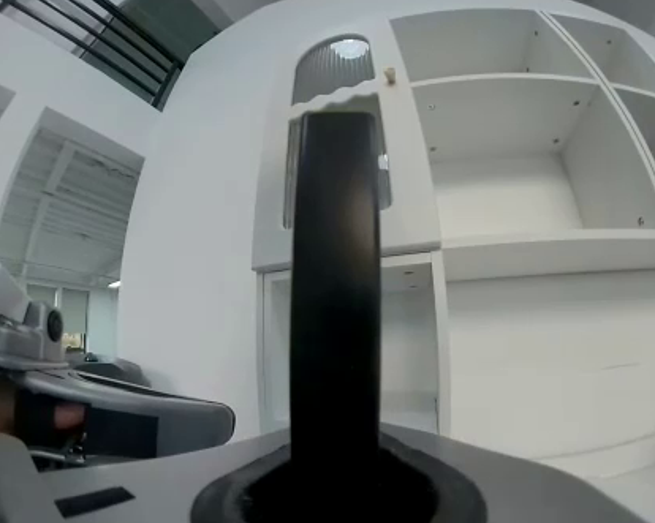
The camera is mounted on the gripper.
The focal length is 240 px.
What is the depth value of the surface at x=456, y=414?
About 422 mm from the camera.

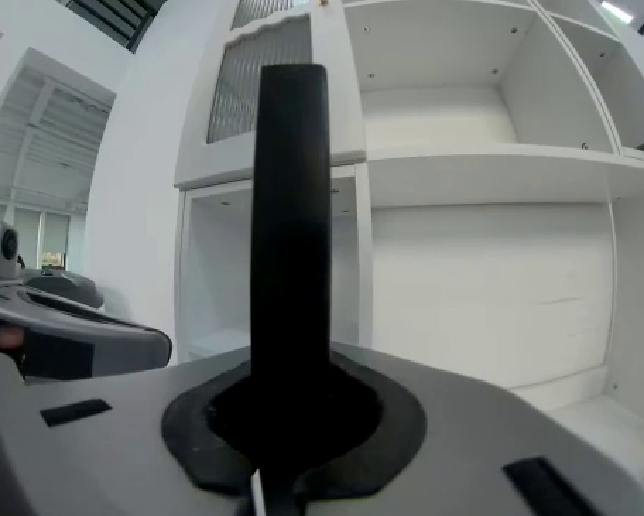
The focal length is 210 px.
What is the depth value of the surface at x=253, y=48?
About 264 mm from the camera.

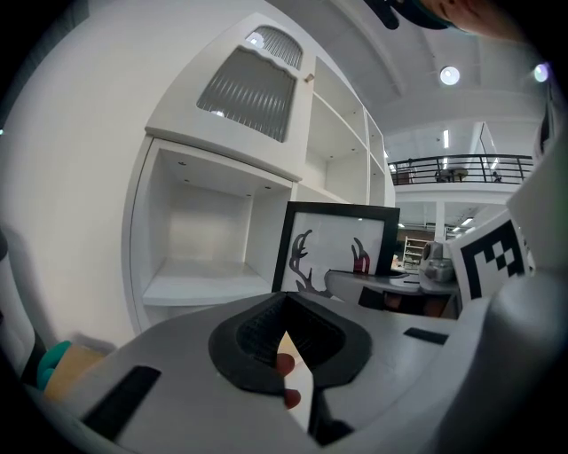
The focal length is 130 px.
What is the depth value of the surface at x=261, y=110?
About 219 mm from the camera.

